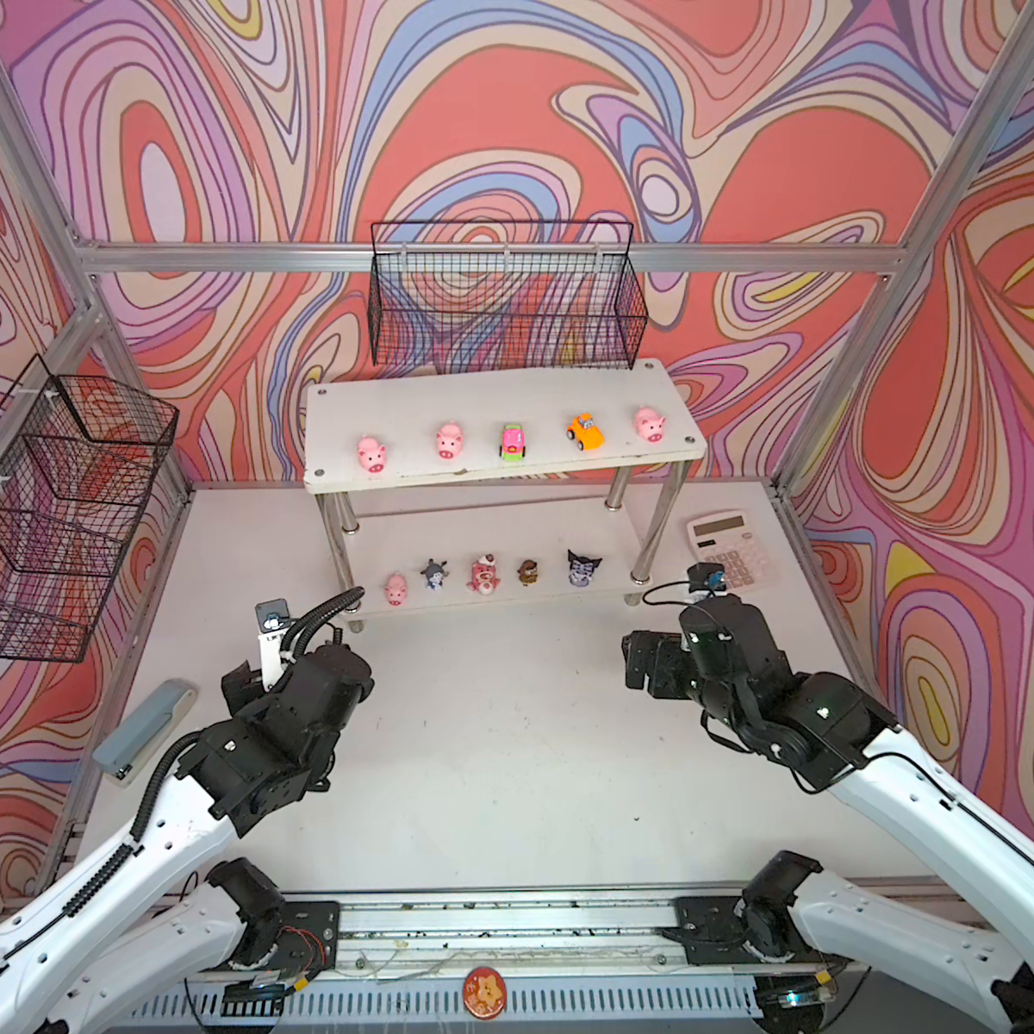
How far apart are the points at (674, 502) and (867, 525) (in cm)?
41.0
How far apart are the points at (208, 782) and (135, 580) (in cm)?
71.8
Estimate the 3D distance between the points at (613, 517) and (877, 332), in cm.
49.6
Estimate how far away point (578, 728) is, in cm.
92.1
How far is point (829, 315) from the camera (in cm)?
100.8
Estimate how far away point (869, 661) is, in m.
1.03
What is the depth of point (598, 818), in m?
0.84
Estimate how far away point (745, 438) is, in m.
1.20
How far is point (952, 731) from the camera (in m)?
0.85
